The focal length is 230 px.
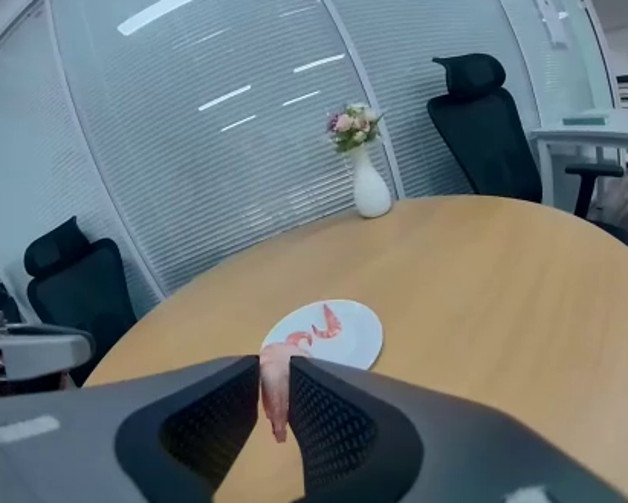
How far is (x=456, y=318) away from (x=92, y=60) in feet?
4.472

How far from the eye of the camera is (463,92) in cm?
66.1

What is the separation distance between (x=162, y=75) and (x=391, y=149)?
3.018 feet

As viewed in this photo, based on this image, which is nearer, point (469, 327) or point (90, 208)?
point (469, 327)

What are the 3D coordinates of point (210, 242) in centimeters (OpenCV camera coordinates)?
(-40.7, -3.5, 84.5)

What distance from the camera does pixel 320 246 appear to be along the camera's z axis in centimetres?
58.9

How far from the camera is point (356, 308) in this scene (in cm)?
30.8

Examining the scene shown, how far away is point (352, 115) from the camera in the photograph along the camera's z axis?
52.8 cm

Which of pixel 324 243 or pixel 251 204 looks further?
pixel 251 204

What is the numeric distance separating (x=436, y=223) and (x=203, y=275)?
656 mm

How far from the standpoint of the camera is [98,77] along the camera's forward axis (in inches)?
20.89

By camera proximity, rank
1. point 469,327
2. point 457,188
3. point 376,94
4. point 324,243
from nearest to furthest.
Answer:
1. point 469,327
2. point 324,243
3. point 376,94
4. point 457,188

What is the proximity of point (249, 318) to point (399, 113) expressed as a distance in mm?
899

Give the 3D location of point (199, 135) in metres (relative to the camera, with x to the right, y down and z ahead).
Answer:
(-0.405, -0.426, 0.712)

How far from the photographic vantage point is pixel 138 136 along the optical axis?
65.9 centimetres

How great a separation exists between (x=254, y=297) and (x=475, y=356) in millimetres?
378

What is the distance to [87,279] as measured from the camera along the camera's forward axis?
0.653 metres

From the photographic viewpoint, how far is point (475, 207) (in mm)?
490

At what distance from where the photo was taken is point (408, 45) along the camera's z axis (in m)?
0.724

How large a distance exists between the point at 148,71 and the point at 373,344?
1.079 metres

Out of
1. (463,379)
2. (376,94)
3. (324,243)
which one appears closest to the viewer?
(463,379)

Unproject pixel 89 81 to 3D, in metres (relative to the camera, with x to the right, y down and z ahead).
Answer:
(-0.873, -0.696, 0.524)

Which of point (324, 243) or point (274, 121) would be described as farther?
point (274, 121)
